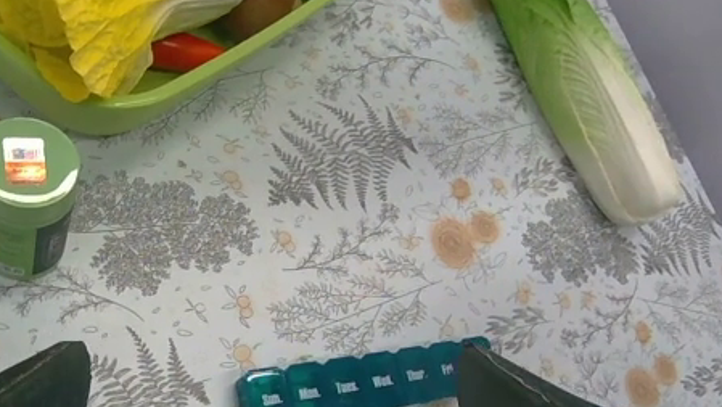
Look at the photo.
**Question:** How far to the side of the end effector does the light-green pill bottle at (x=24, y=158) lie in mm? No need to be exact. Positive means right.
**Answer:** -121

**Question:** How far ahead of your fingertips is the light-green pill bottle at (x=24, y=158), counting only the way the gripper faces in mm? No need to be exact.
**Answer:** 156

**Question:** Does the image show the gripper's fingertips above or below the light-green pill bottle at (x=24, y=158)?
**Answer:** below

